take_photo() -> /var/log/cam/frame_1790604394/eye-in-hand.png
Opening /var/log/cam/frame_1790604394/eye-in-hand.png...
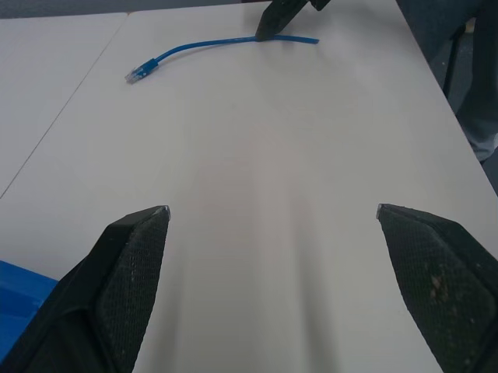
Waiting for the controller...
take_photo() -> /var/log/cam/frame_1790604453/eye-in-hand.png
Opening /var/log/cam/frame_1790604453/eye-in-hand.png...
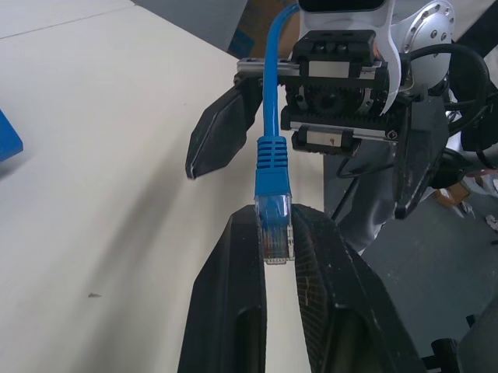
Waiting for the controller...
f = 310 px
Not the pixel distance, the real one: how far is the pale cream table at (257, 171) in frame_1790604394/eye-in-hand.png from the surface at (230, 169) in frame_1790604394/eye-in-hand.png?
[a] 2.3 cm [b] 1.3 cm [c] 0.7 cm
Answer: [a] 2.3 cm
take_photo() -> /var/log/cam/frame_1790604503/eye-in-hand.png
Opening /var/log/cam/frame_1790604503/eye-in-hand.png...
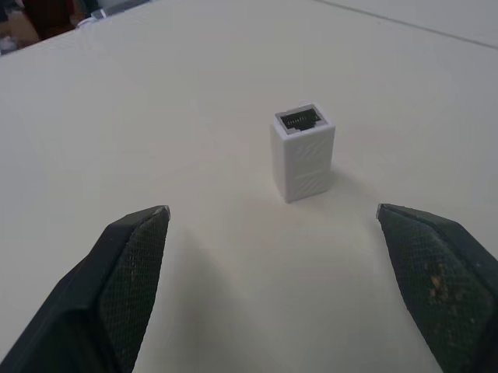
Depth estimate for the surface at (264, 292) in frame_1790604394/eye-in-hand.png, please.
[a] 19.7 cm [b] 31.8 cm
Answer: [a] 19.7 cm
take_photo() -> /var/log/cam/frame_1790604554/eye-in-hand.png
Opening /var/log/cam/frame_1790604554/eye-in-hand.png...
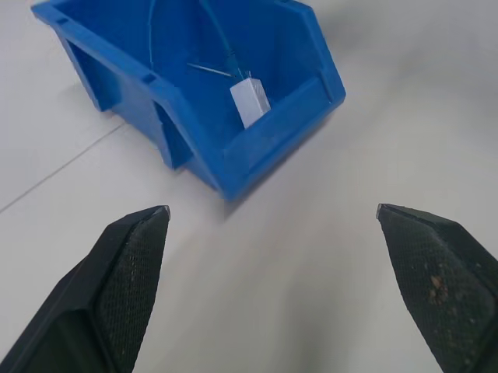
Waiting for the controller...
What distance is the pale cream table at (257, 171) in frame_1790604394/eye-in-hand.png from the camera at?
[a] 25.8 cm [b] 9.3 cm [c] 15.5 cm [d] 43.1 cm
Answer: [a] 25.8 cm
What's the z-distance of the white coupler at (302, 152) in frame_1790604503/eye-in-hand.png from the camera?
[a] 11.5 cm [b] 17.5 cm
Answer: [a] 11.5 cm
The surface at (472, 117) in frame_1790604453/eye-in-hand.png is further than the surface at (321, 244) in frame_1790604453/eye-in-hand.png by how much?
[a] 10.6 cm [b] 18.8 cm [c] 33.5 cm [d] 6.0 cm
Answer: [a] 10.6 cm
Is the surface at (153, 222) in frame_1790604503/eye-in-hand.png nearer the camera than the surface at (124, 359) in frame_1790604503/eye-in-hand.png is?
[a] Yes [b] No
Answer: [b] No
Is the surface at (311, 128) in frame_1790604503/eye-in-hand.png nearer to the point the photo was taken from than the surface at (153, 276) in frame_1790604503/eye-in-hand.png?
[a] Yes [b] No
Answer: [b] No
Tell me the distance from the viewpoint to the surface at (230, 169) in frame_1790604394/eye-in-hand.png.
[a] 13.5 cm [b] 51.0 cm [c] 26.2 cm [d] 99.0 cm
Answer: [c] 26.2 cm
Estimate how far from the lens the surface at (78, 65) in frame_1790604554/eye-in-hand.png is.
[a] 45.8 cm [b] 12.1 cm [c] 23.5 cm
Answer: [c] 23.5 cm
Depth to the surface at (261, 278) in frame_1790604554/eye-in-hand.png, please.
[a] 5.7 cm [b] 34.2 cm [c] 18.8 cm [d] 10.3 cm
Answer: [c] 18.8 cm
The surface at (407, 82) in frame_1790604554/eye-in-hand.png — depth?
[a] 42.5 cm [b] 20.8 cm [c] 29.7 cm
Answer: [c] 29.7 cm
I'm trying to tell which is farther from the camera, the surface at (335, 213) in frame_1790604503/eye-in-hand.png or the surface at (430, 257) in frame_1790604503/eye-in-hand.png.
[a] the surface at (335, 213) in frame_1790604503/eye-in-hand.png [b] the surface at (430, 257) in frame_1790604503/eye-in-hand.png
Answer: [a] the surface at (335, 213) in frame_1790604503/eye-in-hand.png
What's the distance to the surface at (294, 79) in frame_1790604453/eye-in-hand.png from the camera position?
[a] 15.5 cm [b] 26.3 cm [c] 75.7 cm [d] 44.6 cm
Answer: [a] 15.5 cm
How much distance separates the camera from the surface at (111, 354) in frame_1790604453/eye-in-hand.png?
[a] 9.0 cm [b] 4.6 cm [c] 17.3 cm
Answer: [c] 17.3 cm
